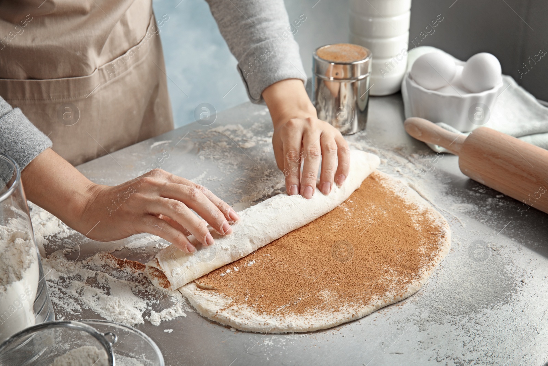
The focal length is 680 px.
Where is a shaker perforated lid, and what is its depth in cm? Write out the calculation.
Position in the image: (342, 62)
Opposite edges: (313, 62), (370, 61)
Span in pixels = sqrt((370 - 313)^2 + (62 - 61)^2) = 57 px
Physical span ≈ 7.6 cm
Depth = focal length * physical span / span in pixels = 680 * 7.6 / 57 = 90.7 cm
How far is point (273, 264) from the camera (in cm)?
71.4
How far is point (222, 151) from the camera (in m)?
0.895
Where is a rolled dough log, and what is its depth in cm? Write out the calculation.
Position in the image: (255, 228)
Opposite edges: (152, 281), (378, 163)
Span in pixels = sqrt((378 - 152)^2 + (281 - 163)^2) = 255 px
Physical span ≈ 27.5 cm
Depth = focal length * physical span / span in pixels = 680 * 27.5 / 255 = 73.3 cm
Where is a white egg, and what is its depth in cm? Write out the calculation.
Position in the image: (433, 70)
Opposite edges: (411, 75), (454, 66)
Span in pixels = sqrt((454 - 411)^2 + (75 - 66)^2) = 44 px
Physical span ≈ 5.8 cm
Depth = focal length * physical span / span in pixels = 680 * 5.8 / 44 = 89.6 cm
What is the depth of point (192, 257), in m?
0.698
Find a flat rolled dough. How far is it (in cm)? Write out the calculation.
Position in the image: (321, 316)
Opposite edges: (213, 320), (450, 241)
Span in pixels = sqrt((450 - 213)^2 + (320 - 241)^2) = 250 px
Physical span ≈ 24.7 cm
Depth = focal length * physical span / span in pixels = 680 * 24.7 / 250 = 67.2 cm
